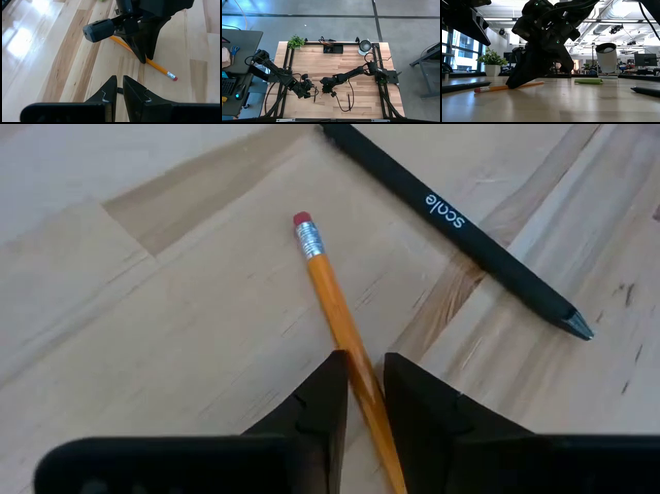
Lining up the fingers on the orange pencil near (328, 294) means moving them 0.01 m left and 0.03 m up.
Lining up the fingers on the black pen near (454, 222) means moving them 0.03 m right and 0.04 m up.
